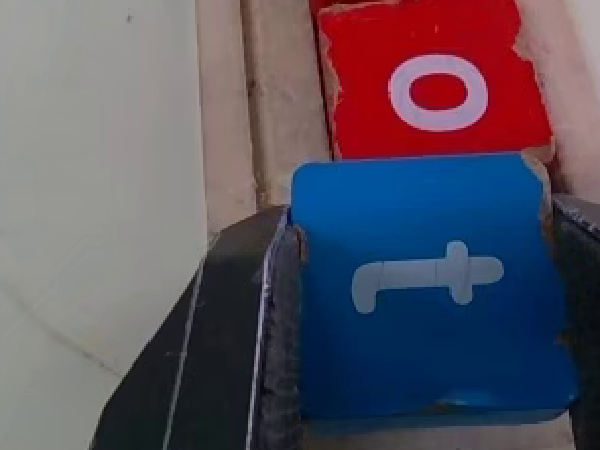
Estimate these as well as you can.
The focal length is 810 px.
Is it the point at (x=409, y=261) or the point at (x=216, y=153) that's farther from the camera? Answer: point at (x=216, y=153)
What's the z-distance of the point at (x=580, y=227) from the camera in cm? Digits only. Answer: 8.4
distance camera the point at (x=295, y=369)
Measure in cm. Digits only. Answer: 8.2
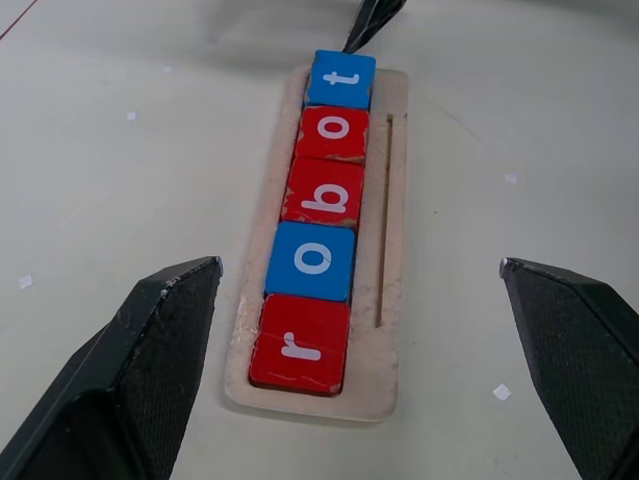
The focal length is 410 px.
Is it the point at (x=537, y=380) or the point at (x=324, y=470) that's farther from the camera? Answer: point at (x=324, y=470)
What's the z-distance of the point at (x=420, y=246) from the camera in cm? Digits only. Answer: 16.6
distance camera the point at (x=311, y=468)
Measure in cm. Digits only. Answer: 12.8
